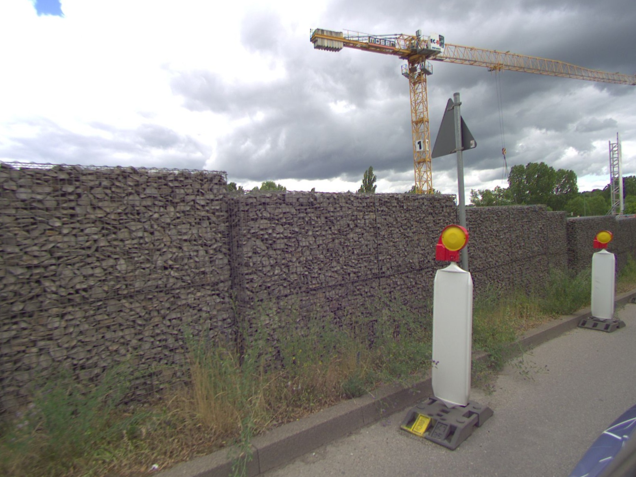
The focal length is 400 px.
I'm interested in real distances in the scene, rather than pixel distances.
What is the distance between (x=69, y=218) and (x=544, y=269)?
29.5 ft

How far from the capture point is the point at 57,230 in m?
2.83

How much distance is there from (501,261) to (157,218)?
6.17m

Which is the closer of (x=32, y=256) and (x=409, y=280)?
(x=32, y=256)

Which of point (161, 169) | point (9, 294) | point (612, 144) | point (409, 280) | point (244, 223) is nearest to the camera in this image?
point (9, 294)

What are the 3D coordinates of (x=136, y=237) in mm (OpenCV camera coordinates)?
(-1517, -9, 3278)

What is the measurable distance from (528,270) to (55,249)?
8.17m

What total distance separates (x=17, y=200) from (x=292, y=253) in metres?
2.39

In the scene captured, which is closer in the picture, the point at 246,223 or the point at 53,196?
the point at 53,196

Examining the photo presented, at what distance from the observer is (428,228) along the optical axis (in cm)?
588

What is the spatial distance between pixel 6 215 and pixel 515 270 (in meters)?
7.88

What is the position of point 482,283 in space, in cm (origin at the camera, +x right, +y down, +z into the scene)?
(270, 71, 687)

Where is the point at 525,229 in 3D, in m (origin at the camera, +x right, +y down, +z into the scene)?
(4.08, -0.18, 8.25)

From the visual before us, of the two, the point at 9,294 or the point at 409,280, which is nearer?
the point at 9,294

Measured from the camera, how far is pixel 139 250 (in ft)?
10.8

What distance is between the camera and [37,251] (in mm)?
2738

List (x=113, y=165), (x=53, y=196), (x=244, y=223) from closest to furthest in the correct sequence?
(x=53, y=196), (x=113, y=165), (x=244, y=223)

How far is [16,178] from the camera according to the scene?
2.69 metres

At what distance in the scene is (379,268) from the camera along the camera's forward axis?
5.11 m

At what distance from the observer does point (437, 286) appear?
5812mm

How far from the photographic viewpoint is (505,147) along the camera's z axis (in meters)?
60.5

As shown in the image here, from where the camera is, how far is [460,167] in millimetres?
5479

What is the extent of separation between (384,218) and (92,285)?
347 cm
